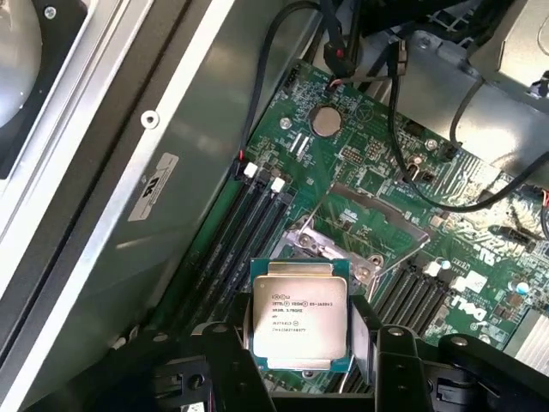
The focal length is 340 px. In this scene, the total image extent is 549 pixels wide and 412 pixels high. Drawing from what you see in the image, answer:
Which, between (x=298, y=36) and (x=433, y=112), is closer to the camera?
(x=298, y=36)

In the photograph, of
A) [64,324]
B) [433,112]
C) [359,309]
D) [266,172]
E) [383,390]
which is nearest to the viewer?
[383,390]

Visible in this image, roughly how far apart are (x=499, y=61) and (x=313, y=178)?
12.3 centimetres

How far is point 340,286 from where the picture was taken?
0.137m

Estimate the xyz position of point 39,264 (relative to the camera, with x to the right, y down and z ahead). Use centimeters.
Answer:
(-6.4, 1.5, 9.1)

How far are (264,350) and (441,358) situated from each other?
2.62 inches

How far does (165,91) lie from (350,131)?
0.169 meters

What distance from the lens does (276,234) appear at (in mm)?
240

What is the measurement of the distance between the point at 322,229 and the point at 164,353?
0.160 m

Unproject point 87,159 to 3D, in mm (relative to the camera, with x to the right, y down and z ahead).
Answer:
(-49, -13, 89)

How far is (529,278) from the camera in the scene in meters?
0.230

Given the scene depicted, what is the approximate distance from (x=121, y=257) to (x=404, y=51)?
0.181m

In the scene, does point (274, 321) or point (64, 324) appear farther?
point (274, 321)

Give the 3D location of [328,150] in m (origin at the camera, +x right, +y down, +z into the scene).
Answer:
(0.038, -0.041, 0.236)

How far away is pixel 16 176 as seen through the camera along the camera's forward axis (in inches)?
10.80

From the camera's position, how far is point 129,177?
0.298 feet

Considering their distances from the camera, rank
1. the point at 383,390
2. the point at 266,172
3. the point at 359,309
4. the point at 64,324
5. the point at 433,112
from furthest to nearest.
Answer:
1. the point at 433,112
2. the point at 266,172
3. the point at 359,309
4. the point at 64,324
5. the point at 383,390

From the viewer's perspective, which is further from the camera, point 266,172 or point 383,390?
point 266,172

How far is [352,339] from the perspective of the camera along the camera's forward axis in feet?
0.450

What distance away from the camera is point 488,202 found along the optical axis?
0.716ft

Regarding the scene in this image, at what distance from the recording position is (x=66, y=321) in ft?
0.312

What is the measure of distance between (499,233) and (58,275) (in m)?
0.255

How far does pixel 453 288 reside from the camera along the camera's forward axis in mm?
218
